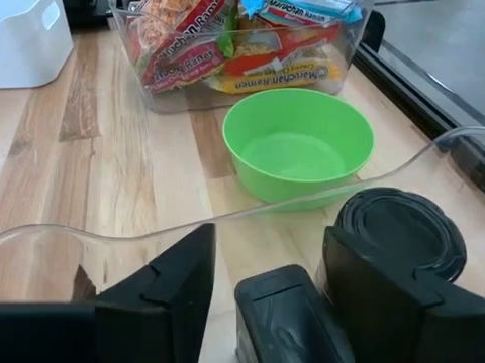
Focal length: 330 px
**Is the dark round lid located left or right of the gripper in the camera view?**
right

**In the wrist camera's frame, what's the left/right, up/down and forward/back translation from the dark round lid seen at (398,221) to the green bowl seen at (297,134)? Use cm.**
left 0.4, up 6.1, forward 19.3

